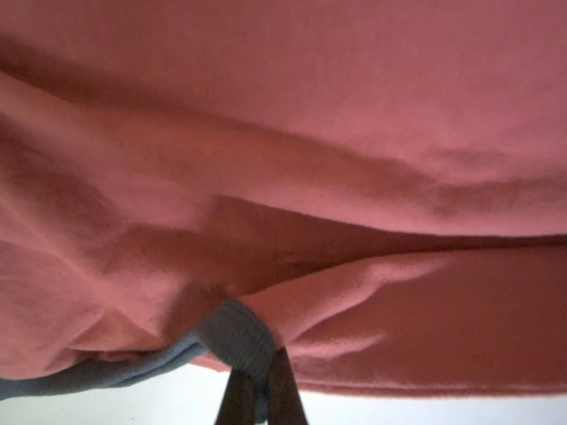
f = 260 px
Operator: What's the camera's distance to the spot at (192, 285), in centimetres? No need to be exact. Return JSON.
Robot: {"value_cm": 12}
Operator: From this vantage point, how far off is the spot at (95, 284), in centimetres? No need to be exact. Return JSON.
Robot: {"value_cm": 11}
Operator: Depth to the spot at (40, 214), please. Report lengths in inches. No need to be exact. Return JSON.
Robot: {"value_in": 4}
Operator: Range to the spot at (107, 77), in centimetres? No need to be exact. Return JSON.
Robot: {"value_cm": 9}
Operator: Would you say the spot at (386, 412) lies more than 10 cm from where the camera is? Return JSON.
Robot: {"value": true}
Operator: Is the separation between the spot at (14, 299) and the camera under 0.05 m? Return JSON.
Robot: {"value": false}
